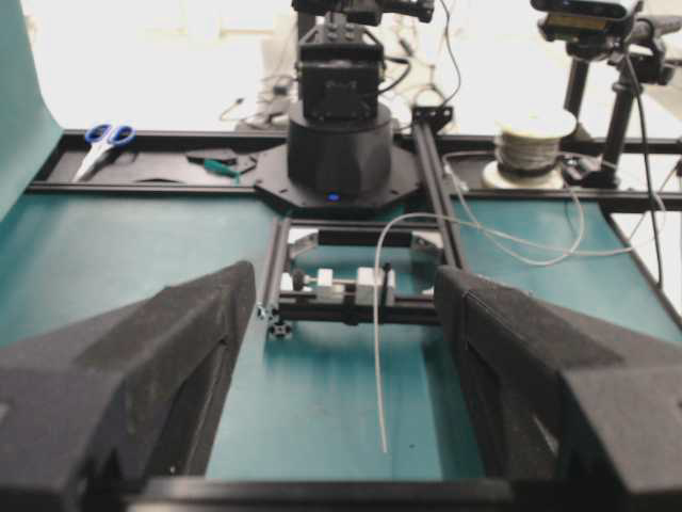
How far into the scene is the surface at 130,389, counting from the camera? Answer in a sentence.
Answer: The camera's distance to the surface at 130,389 comes out to 4.3 inches.
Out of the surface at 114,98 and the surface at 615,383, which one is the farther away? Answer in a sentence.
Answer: Between the surface at 615,383 and the surface at 114,98, the one that lies farther from the camera is the surface at 114,98.
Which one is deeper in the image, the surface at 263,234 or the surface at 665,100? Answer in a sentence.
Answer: Of the surface at 665,100 and the surface at 263,234, the one sitting further away is the surface at 665,100.
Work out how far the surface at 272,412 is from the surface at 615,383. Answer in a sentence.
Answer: The straight-line distance between the surface at 272,412 and the surface at 615,383 is 17.2 inches.
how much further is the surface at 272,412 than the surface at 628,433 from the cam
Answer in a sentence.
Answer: The additional distance from the camera to the surface at 272,412, beyond the surface at 628,433, is 16.5 inches.
